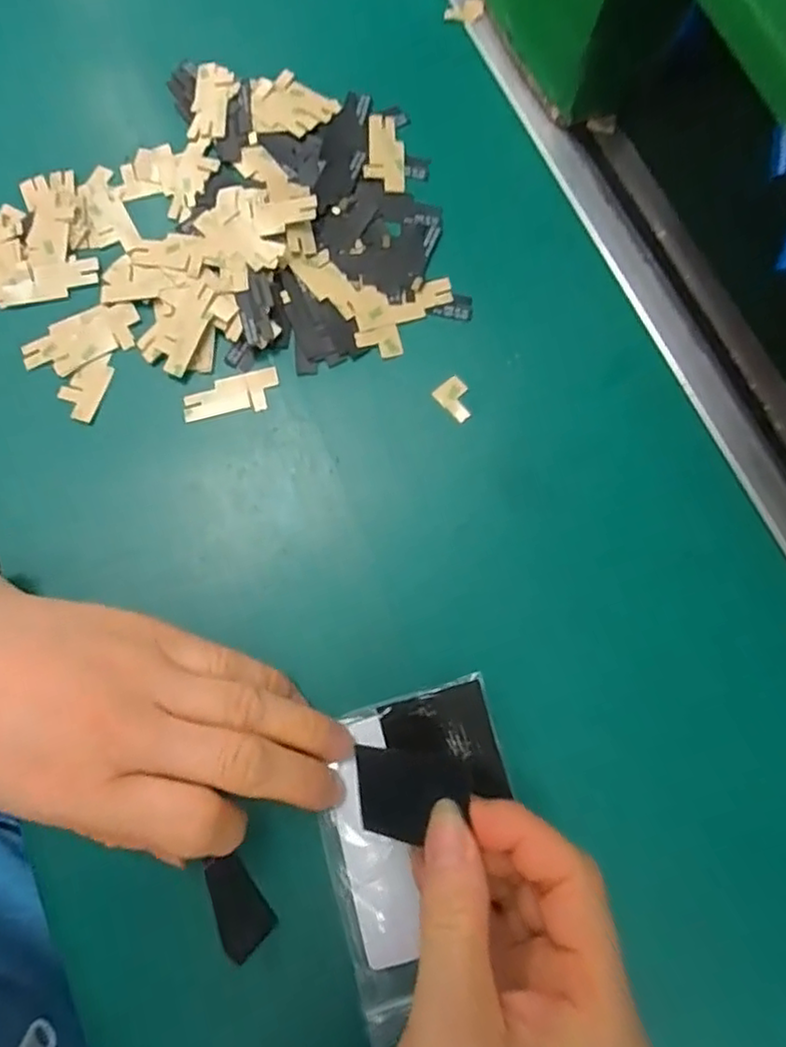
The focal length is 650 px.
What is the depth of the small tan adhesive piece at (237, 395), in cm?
27.2
